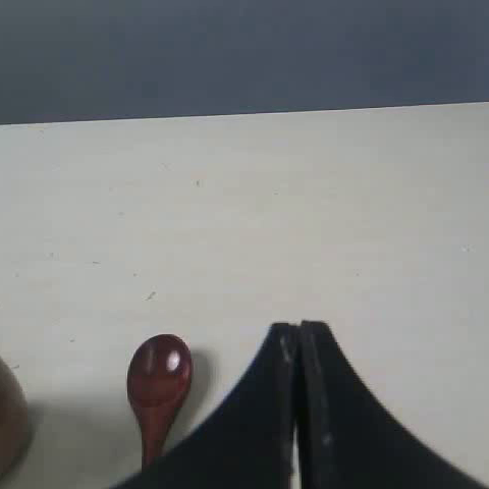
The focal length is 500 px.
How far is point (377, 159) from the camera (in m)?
0.551
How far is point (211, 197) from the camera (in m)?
0.498
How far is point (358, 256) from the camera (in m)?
0.416
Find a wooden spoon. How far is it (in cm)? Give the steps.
Pixel: (160, 364)
Endpoints: (128, 400), (184, 400)
Size in the image = 184 − 128 = 56 px
True size ≈ 3.2 cm
Distance = focal length × true size / size in the image = 500 × 3.2 / 56 = 28.6 cm
